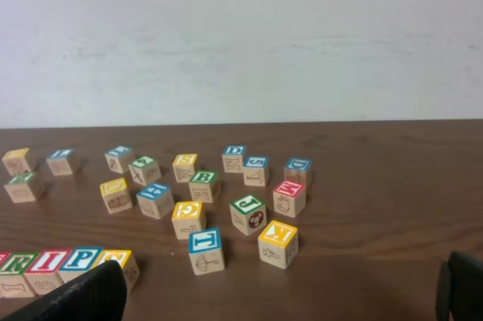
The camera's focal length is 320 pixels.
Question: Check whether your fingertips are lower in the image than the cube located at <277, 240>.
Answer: Yes.

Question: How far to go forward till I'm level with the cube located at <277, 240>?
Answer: About 0.175 metres along the axis.

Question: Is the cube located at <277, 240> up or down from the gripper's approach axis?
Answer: Shift down.

